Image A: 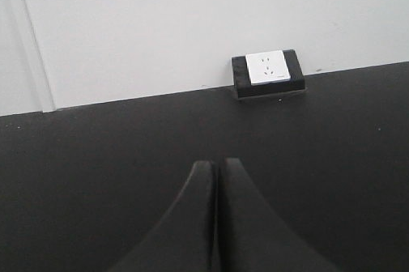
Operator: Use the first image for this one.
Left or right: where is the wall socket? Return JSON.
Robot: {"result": "right"}
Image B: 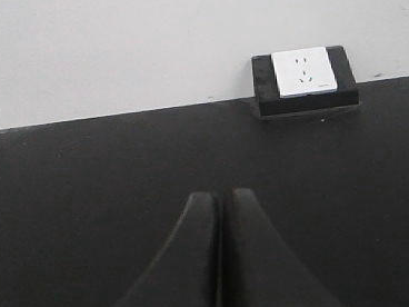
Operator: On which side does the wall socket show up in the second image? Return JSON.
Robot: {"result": "right"}
